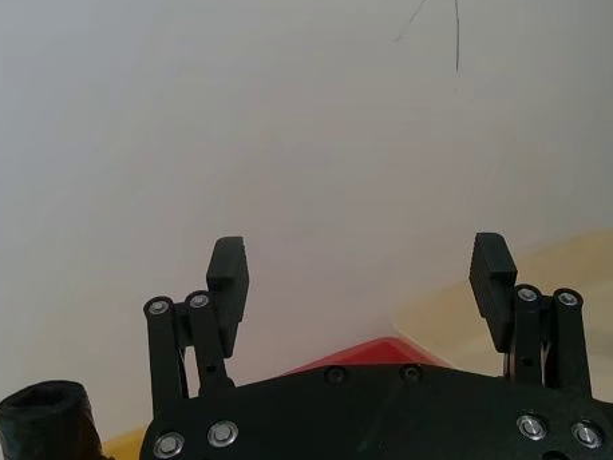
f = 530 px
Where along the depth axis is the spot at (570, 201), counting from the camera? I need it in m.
0.680 meters
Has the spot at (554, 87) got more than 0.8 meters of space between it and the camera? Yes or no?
no
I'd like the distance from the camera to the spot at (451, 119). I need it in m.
0.572 meters
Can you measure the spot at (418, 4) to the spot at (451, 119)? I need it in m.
0.128 meters
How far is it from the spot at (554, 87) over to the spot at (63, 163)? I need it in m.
0.552 meters
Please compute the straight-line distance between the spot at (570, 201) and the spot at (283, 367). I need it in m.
0.437 meters
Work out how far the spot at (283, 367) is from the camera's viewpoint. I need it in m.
0.553 meters
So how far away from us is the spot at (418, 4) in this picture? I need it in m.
0.522 meters
